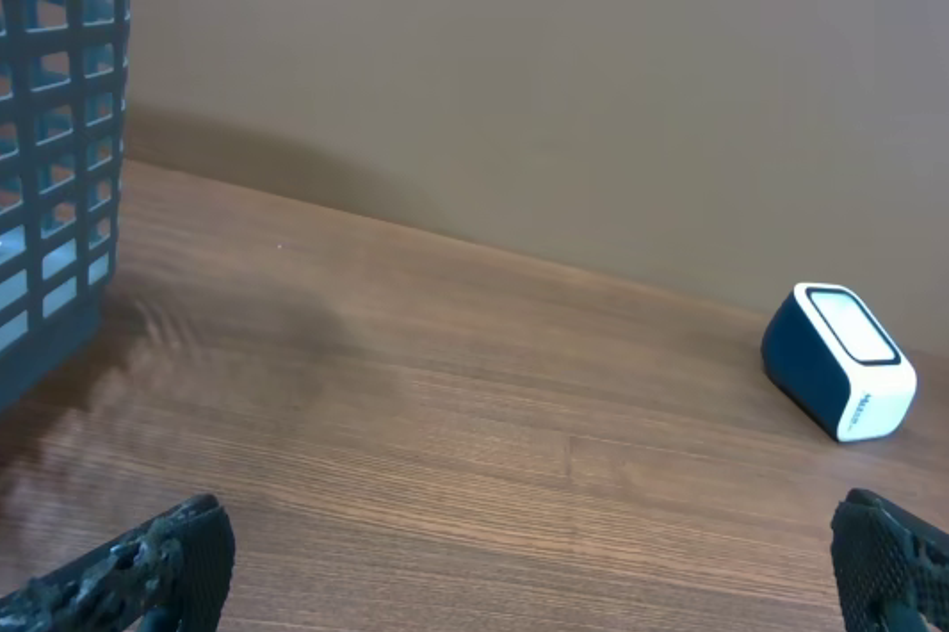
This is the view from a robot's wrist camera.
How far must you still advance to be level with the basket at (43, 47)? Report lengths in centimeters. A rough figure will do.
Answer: 18
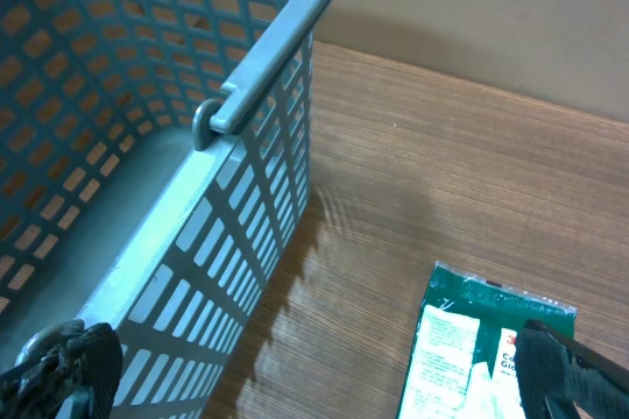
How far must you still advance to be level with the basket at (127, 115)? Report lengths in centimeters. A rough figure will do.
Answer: 38
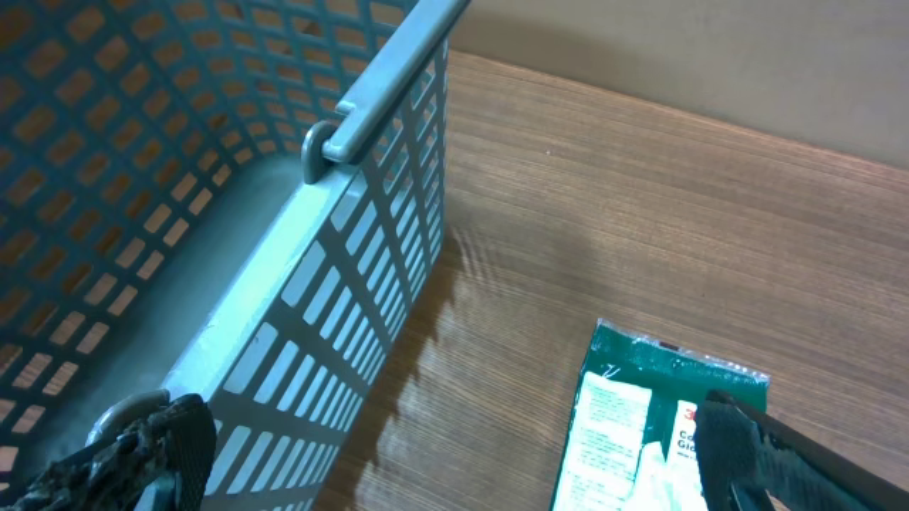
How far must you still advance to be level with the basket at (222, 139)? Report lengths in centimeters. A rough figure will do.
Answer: 36
